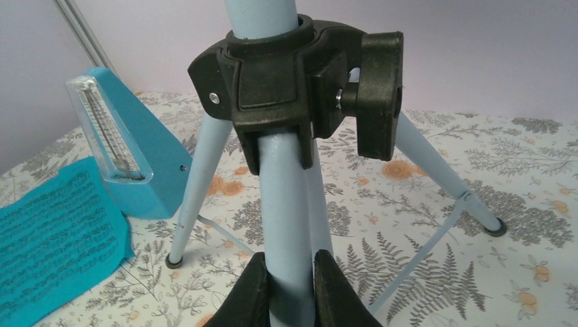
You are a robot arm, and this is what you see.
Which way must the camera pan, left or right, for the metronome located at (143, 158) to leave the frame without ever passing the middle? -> right
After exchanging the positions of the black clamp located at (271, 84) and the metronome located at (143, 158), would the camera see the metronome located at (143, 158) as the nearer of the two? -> yes
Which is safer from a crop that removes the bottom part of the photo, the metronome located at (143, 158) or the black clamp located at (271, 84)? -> the black clamp
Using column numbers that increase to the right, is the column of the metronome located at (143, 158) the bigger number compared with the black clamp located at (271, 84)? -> no
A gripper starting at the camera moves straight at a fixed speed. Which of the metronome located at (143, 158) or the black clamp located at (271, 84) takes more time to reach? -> the metronome
